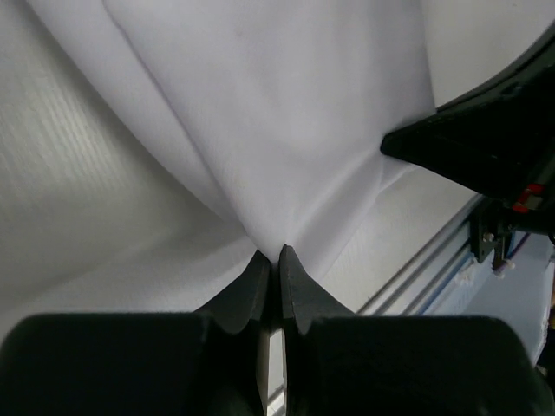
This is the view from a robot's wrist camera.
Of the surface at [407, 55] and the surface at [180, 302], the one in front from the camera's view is the surface at [180, 302].
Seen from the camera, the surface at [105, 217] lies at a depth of 13.2 cm.
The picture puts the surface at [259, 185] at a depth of 15.1 cm.
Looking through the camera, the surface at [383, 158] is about 22.9 cm away.
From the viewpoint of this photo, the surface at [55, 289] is 12.5 cm away.
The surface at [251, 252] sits 18.1 cm from the camera.
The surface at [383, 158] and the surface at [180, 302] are 15.7 cm apart.
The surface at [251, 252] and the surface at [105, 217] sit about 7.5 cm from each other.
